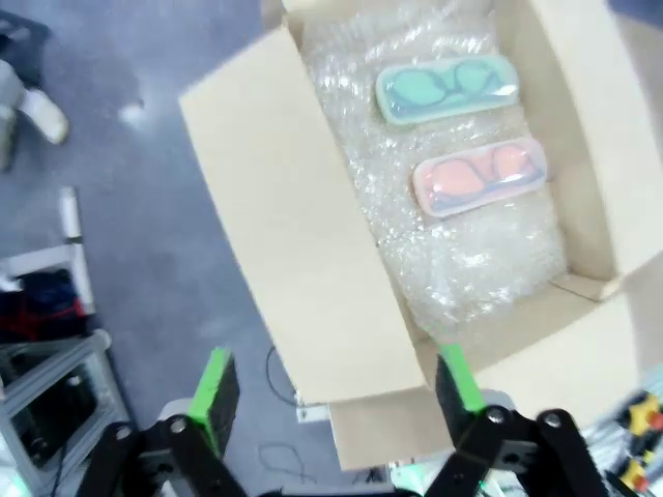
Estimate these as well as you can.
How far away does the mint green case located at column 444, row 87 sit from the point where this was shot?
390 mm
Can you tell me which is farther away, the spot at column 31, row 385 or the translucent pink case located at column 481, row 178?
The spot at column 31, row 385
the depth at the spot at column 453, row 213?
413 mm
How far away from the viewer does the spot at column 560, row 239 sit?
427 mm
